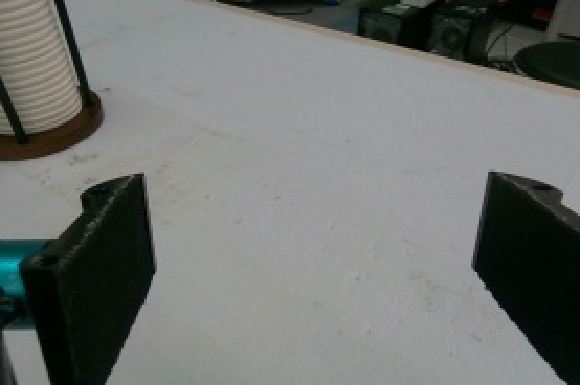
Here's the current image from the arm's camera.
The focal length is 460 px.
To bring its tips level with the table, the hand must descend 9.7 centimetres.
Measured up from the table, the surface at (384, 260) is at 0.0 centimetres.
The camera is 17.7 centimetres above the table.
